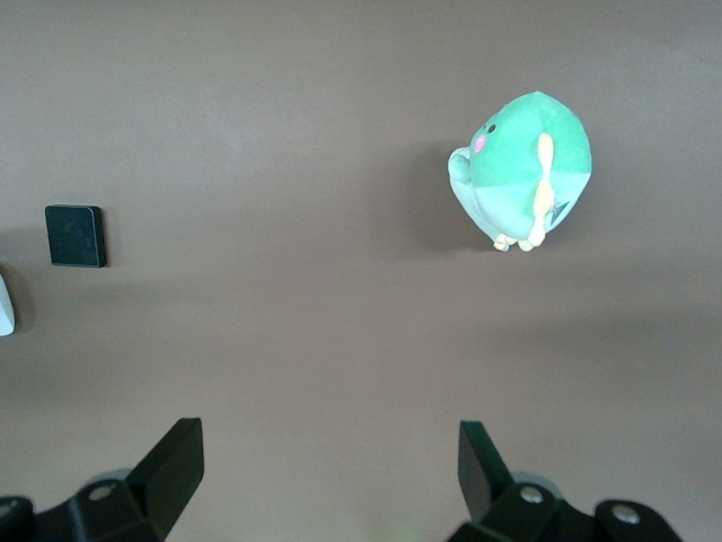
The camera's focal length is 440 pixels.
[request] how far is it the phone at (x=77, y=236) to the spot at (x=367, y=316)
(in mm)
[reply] about 412 mm
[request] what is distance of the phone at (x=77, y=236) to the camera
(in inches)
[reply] about 23.3 in
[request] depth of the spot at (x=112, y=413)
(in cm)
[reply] about 66.4 cm
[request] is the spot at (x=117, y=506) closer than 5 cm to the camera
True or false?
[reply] false
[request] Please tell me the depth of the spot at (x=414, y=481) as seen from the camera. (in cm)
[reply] about 63.3 cm
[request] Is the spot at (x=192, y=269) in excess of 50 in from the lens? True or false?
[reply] false
